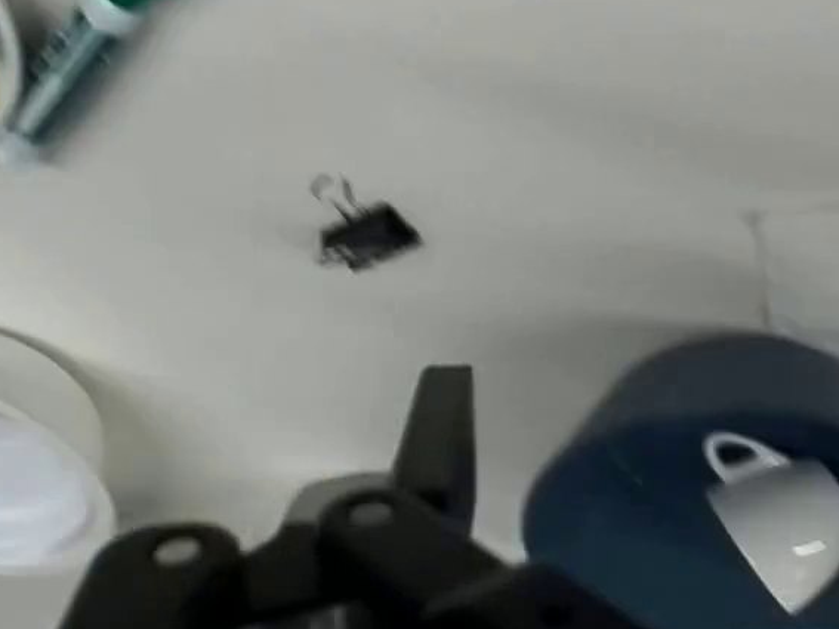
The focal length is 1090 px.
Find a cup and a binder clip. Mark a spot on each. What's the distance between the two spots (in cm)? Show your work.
Cup: at (779, 500), depth ≈ 45.4 cm
Binder clip: at (372, 237), depth ≈ 42.0 cm
Offset across the image ≈ 19.7 cm
Depth offset = 45.4 − 42.0 = 3.4 cm
Total distance = √(offset across the image² + depth offset²) = √(19.7² + 3.4²) = 20.0 cm
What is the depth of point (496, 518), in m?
0.550
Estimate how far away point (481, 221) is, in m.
0.414
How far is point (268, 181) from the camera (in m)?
0.412
